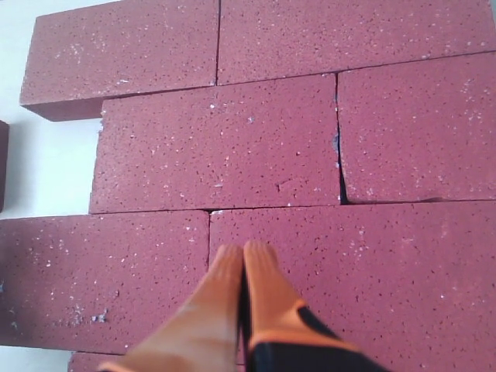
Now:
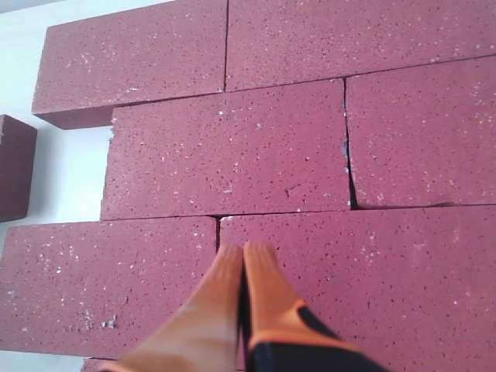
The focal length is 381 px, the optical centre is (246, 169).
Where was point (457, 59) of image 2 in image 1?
[448, 55]
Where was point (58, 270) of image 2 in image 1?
[48, 264]
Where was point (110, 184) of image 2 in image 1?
[99, 177]
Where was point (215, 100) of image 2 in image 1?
[206, 93]
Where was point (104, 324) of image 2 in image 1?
[94, 318]
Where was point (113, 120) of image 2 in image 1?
[103, 112]
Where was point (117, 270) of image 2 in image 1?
[108, 263]
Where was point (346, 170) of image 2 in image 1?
[337, 165]
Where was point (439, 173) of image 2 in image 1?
[428, 169]
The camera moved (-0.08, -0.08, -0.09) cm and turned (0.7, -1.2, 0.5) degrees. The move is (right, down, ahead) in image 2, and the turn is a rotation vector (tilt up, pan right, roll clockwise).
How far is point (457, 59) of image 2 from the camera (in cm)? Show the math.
In image 1: (448, 55)
Lens distortion: small
Corrected for the turn = (448, 55) rotated by (-0.7, 1.2, -0.5) degrees = (457, 57)
Shift in y = 57 - 59 = -2 px, too small to triangulate
Estimated depth: about 31.1 cm
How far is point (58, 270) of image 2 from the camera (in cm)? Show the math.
In image 1: (48, 264)
Lens distortion: small
Corrected for the turn = (48, 264) rotated by (-0.7, 1.2, -0.5) degrees = (58, 270)
Shift in x = 58 - 58 = 0 px, too small to triangulate
Estimated depth: about 37.3 cm
